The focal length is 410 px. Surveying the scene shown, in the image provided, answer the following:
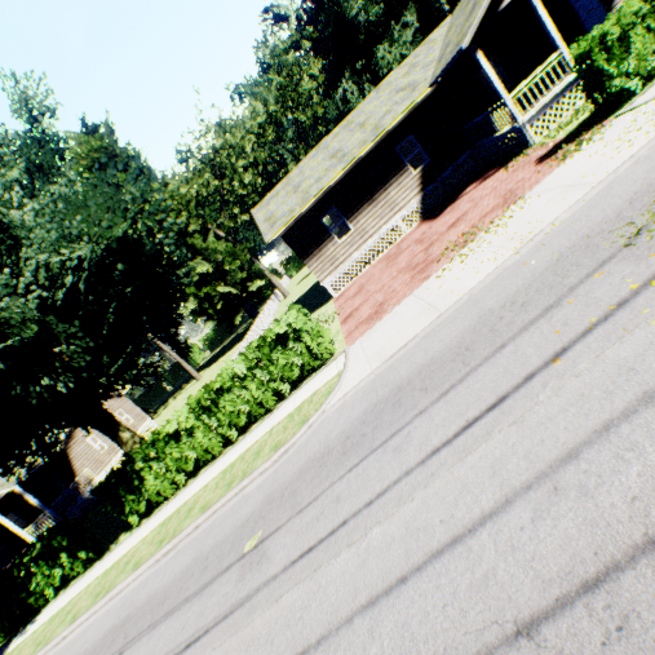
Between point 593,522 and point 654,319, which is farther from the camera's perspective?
point 654,319

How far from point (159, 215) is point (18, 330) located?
1378 inches

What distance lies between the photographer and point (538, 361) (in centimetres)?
571

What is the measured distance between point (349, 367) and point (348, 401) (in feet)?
6.17

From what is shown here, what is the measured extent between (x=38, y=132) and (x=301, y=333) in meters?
50.1

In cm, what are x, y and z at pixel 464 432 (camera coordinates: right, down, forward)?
(191, 148, 562)

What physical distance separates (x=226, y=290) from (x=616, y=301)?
130 ft

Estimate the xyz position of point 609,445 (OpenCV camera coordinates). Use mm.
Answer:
(2734, 1153, 3881)

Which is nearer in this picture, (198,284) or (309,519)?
(309,519)

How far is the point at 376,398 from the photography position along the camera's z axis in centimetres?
855

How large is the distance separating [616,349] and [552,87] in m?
17.6

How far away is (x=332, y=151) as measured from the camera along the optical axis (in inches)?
905

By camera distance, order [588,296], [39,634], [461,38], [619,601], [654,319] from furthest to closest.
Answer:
[461,38]
[39,634]
[588,296]
[654,319]
[619,601]

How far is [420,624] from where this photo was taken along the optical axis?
12.3 ft

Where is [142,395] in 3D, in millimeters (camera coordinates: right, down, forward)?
(-32726, 12449, 73116)

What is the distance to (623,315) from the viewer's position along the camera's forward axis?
5.22m

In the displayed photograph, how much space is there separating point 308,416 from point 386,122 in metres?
15.6

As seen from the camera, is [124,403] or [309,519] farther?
[124,403]

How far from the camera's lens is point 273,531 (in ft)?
23.8

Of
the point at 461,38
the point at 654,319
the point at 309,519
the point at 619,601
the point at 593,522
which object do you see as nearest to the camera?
the point at 619,601

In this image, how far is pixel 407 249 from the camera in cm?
1861

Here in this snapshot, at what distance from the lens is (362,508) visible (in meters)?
5.88

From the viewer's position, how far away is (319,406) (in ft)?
34.3
